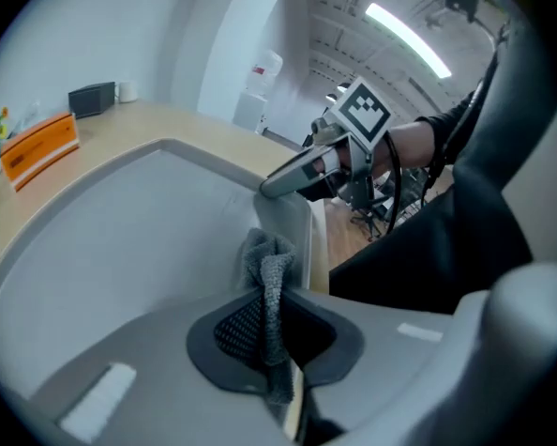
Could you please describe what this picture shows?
A wrist or hand-held gripper camera looks over a grey tray on a light wooden table, with a crumpled piece of fabric in front, a second gripper device with a square black-and-white marker at the right, and a workshop-like room behind.
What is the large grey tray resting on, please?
On a light wooden table.
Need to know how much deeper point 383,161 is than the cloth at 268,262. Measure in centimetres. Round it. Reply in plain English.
By about 5 cm.
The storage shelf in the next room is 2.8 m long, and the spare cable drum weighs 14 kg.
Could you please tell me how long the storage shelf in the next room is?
2.8 m
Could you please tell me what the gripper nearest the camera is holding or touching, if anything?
It appears to be holding a crumpled grey cloth between its jaws.
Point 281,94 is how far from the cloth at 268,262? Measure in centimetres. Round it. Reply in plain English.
The distance is about 499 cm.
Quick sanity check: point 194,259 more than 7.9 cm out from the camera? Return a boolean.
True
